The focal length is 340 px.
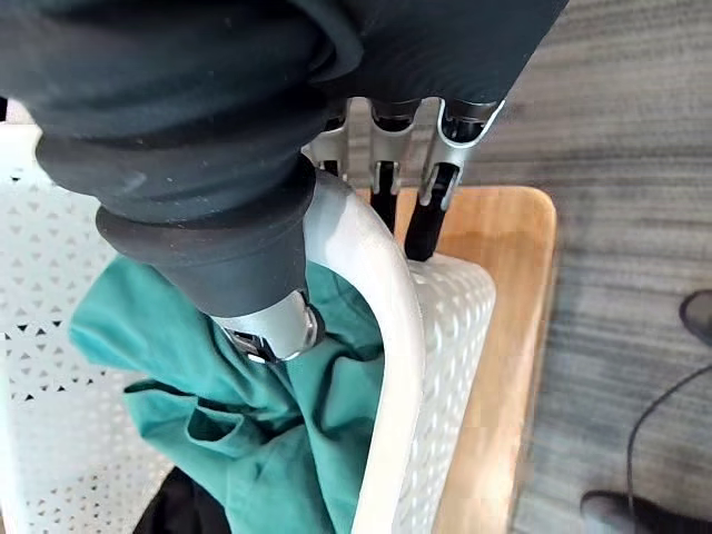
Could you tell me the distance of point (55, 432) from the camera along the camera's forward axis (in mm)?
236

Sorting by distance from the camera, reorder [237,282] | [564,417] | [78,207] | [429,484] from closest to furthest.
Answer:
[237,282], [429,484], [78,207], [564,417]

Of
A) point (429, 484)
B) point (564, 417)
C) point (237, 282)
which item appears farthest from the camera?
point (564, 417)

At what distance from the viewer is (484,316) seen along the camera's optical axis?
165 mm

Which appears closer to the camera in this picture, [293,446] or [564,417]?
[293,446]

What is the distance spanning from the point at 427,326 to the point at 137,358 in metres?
0.16

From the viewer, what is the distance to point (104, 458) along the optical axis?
0.868ft

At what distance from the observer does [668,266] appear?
48.5cm

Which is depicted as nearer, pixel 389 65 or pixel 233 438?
pixel 389 65

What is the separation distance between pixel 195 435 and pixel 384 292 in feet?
0.51

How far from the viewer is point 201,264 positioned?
6.0 cm

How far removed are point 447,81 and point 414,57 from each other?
15mm

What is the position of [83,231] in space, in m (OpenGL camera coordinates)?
(-0.183, 0.032, -0.233)

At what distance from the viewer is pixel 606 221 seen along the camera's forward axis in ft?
1.70

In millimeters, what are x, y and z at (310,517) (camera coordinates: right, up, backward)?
(-16, -109, -150)

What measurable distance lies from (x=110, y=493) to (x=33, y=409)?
0.10 meters

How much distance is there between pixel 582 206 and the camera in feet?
1.75

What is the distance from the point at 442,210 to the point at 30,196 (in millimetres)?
250

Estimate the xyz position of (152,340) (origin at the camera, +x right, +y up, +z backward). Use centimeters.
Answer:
(-10.1, -3.3, -17.5)

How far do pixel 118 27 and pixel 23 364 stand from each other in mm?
266

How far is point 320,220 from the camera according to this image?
8.1cm

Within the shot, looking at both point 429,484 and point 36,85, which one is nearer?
point 36,85

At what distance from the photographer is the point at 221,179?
0.05 metres
